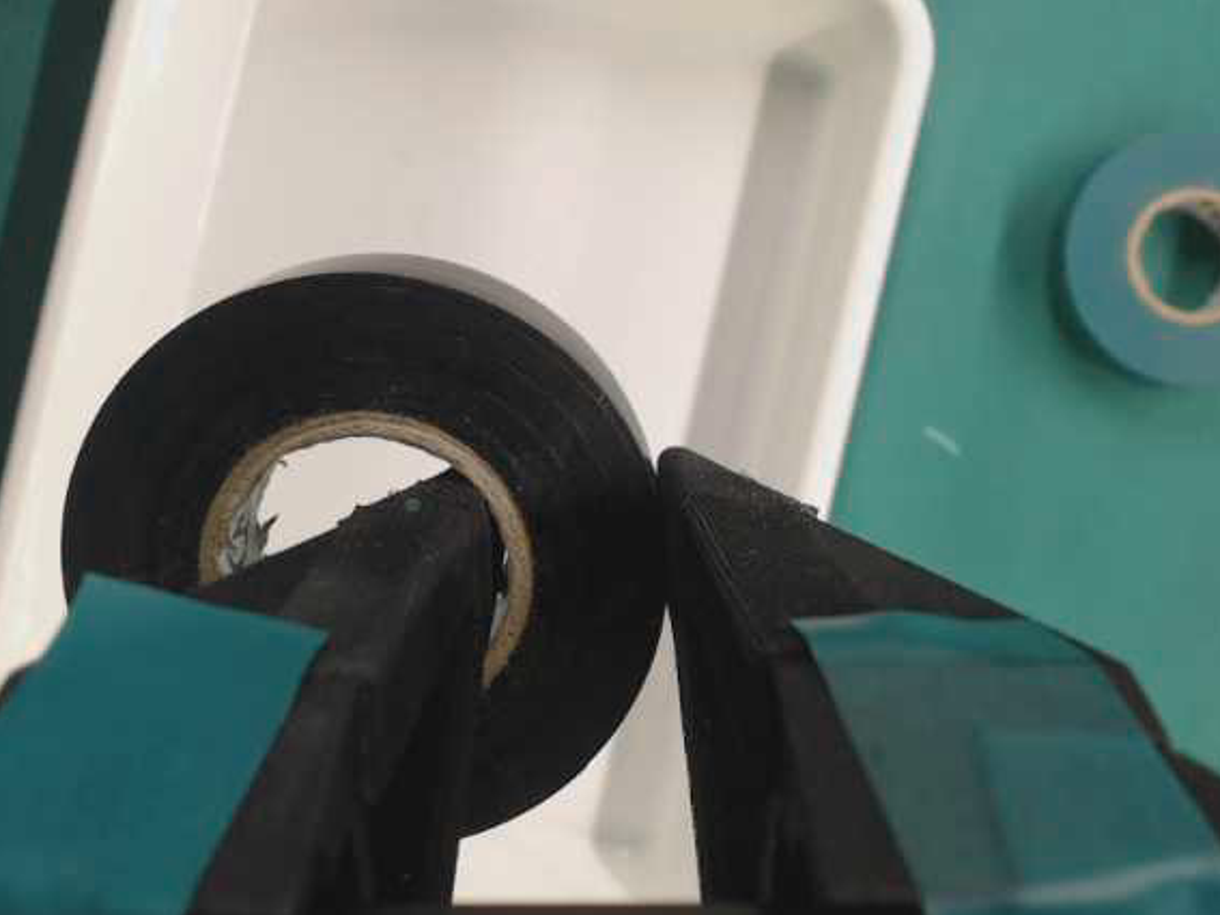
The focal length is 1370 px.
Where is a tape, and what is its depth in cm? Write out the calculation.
Location: (1206, 179)
Edges: (1165, 136), (1165, 382)
Apparent size = 382 − 136 = 246 px
Actual size ≈ 6.8 cm
Distance = focal length × actual size ÷ apparent size = 1370 × 6.8 ÷ 246 = 37.9 cm
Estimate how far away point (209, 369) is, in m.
0.150
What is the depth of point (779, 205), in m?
0.406
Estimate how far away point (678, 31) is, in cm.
40.6
